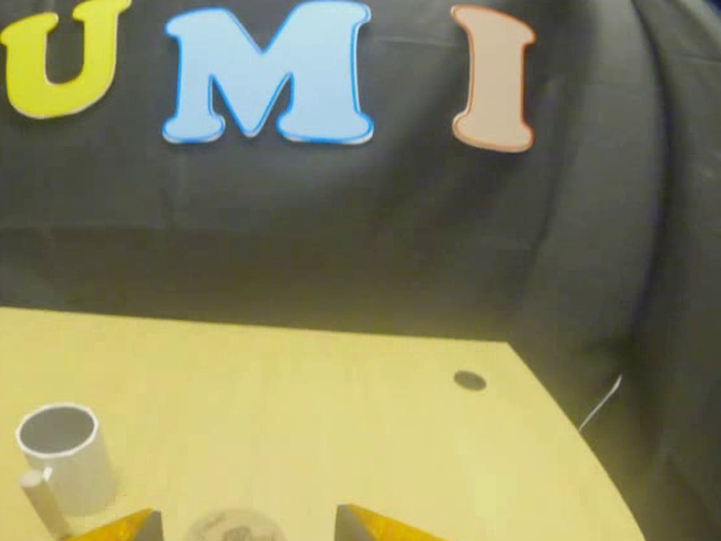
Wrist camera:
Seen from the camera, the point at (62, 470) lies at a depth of 20.7 cm.
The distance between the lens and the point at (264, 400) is 46.8 cm.
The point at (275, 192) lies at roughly 66.0 cm from the camera.
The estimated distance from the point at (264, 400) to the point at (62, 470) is 27.9 cm.
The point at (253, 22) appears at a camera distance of 57.4 cm.
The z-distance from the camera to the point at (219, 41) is 58.4 cm.
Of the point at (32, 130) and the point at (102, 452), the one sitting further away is the point at (32, 130).
